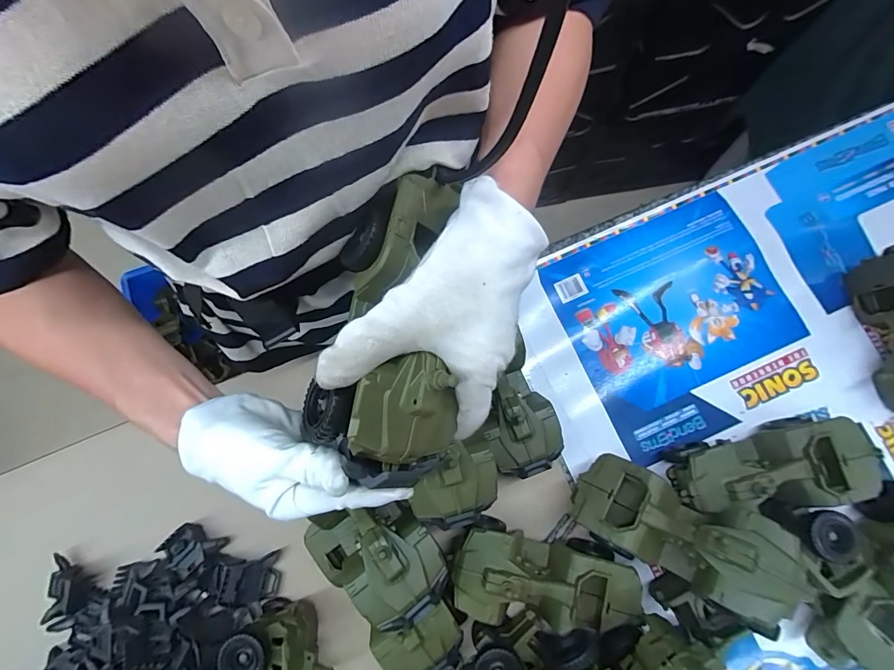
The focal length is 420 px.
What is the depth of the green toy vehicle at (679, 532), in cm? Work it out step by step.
Opposite edges: (576, 481), (815, 596)
Real span ≈ 24.4 cm
Apparent span = sqrt((815 - 576)^2 + (596 - 481)^2) = 265 px
Distance from the camera = focal length * real span / apparent span = 420 * 24.4 / 265 = 38.7 cm
